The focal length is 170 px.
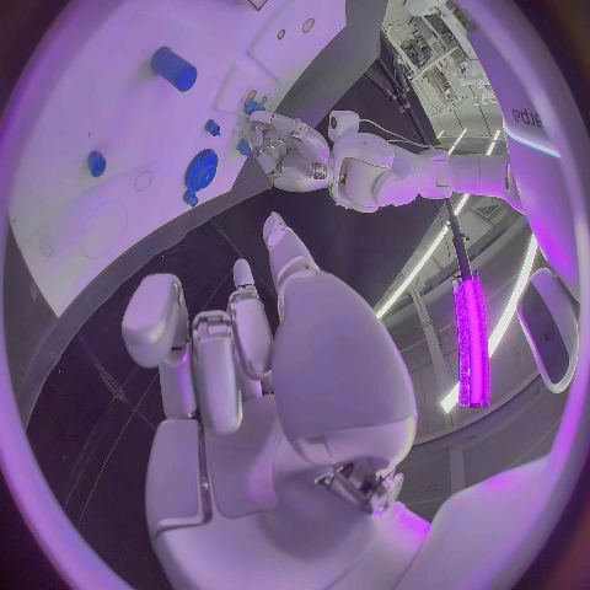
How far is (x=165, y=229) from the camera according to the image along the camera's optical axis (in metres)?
0.235

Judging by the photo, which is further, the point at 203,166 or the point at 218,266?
the point at 218,266

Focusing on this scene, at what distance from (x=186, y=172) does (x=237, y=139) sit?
0.366 feet

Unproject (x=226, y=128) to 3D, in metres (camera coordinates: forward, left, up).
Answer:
(0.191, 0.095, 0.202)

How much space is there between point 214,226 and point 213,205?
1.909ft

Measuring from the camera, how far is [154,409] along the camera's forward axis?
18.76 inches

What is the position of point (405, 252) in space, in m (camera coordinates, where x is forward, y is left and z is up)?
(1.128, -0.928, 0.272)

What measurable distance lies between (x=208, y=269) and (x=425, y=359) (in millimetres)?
3116

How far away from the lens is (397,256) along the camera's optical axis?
3.707ft

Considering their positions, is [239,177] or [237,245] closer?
[239,177]

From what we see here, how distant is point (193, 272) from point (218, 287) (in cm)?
14.9

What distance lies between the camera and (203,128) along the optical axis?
0.153m

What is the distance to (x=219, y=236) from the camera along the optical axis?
890mm

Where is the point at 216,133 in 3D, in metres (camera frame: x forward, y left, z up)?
(0.161, 0.093, 0.166)

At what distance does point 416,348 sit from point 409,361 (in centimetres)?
20.6

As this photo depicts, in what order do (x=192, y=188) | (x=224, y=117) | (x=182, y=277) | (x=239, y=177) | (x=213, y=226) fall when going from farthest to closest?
(x=213, y=226), (x=182, y=277), (x=239, y=177), (x=192, y=188), (x=224, y=117)

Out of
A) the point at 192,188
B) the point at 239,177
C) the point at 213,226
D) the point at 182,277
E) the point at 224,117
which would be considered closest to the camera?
the point at 224,117

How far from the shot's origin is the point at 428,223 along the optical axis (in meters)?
1.048

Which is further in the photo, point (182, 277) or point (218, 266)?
point (218, 266)

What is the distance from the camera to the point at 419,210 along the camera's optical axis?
39.42 inches

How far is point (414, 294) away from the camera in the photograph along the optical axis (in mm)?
2260

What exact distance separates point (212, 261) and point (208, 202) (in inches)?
22.39

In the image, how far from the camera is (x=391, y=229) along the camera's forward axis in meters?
1.035
